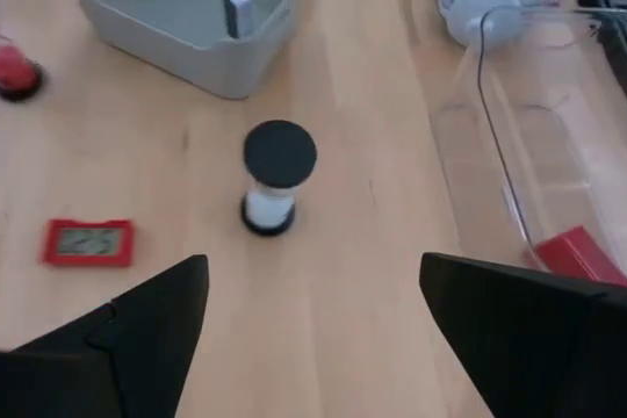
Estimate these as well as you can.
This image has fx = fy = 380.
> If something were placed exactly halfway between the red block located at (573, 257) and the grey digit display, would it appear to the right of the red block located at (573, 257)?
no
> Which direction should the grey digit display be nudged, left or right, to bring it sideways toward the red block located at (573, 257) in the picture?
right
